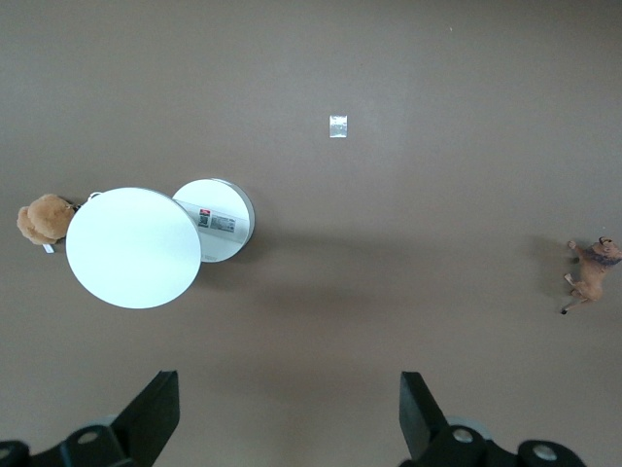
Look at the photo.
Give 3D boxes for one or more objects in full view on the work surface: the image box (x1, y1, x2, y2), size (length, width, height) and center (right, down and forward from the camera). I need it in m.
- white round lamp: [66, 179, 255, 308]; [0.132, 0.114, 0.220]; [-0.152, -0.003, 0.451] m

